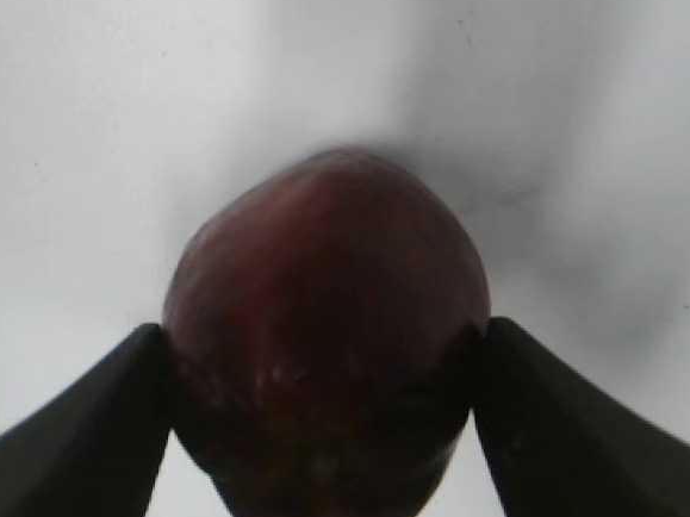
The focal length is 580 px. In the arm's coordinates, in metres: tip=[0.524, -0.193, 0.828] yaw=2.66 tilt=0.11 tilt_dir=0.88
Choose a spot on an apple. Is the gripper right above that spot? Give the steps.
Apple: pixel (324, 281)
Spot straight below the gripper: (327, 369)
Gap right in the picture ≈ 0.000 m
Gap up in the picture ≈ 0.028 m
Picture right, in the arm's axes = (cos(yaw), sin(yaw)) = (cos(2.66), sin(2.66)) = (-0.886, 0.463)
Picture up, in the arm's axes = (-sin(yaw), cos(yaw)) = (-0.463, -0.886)
Move = gap right × picture right + gap up × picture up = 0.000 × (-0.886, 0.463) + 0.028 × (-0.463, -0.886) = (-0.013, -0.025) m
Target = tip + move = (0.524, -0.193) + (-0.013, -0.025) = (0.511, -0.218) m
Length of the move = √((-0.013)² + (-0.025)²) = 0.028 m
Lined up (within 0.02 m)? 0.028 ≥ 0.02, so no
